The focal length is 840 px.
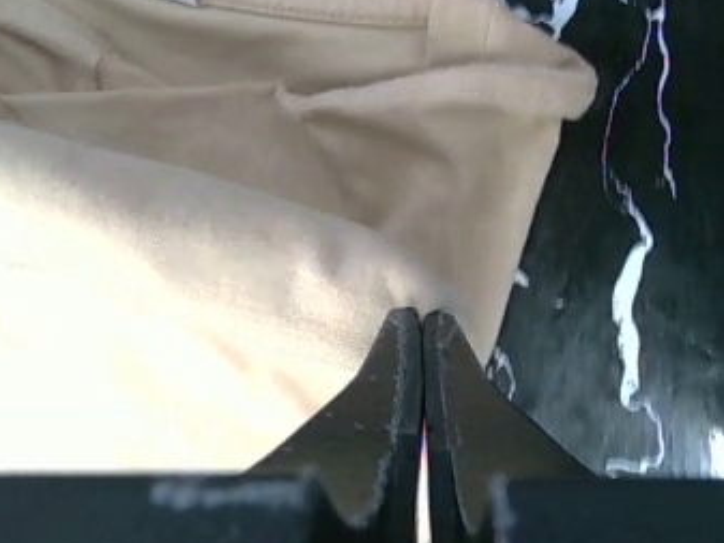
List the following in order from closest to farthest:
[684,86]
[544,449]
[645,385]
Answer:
1. [544,449]
2. [684,86]
3. [645,385]

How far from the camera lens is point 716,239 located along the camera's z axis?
22.1 centimetres

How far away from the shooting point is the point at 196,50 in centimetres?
25.7

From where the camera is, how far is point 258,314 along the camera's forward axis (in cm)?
16.5

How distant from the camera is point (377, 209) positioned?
234mm

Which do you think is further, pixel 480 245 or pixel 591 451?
pixel 591 451

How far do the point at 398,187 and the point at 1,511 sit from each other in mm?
199

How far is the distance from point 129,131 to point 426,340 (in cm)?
16.6

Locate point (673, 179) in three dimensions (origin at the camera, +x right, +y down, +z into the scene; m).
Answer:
(0.085, -0.025, 0.222)

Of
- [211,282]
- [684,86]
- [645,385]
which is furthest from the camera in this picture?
[645,385]

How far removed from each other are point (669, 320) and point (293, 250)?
0.122 metres

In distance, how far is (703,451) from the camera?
236 millimetres

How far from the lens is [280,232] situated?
0.164 meters

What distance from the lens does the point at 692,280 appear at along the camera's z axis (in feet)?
0.741

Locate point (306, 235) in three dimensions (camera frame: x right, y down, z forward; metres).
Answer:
(-0.010, -0.007, 0.163)

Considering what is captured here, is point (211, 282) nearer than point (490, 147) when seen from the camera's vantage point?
Yes

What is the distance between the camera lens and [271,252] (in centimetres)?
16.2

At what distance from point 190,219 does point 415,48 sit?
3.79 inches

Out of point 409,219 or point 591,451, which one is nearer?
point 409,219

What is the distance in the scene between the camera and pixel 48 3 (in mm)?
273

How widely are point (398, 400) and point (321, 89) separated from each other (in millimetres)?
158

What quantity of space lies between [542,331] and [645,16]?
94mm

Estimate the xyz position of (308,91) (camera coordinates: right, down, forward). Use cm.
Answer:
(-1.5, -5.3, 24.5)
